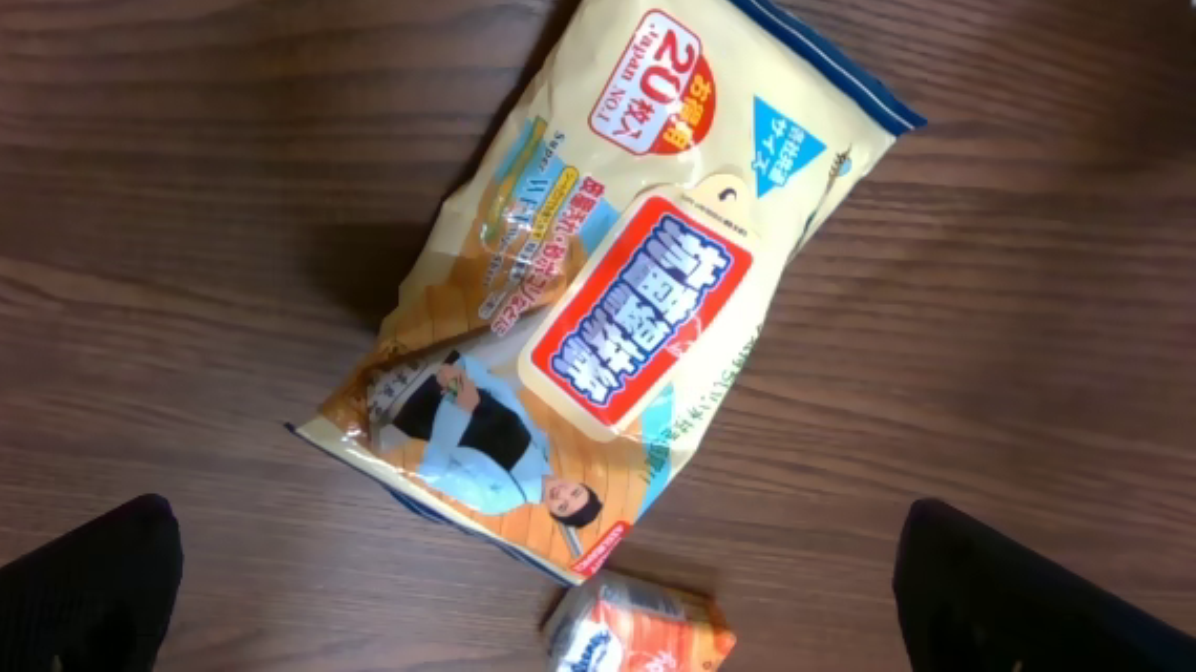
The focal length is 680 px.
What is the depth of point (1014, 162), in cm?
26.4
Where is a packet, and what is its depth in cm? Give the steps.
Pixel: (699, 127)
Edge pixels: (440, 520), (776, 10)
Size in pixels = sqrt((776 - 440)**2 + (520 - 10)**2) = 611 px
Physical size ~ 19.8 cm
Depth = focal length * physical size / size in pixels = 680 * 19.8 / 611 = 22.0 cm
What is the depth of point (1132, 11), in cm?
24.8
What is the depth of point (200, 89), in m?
0.227
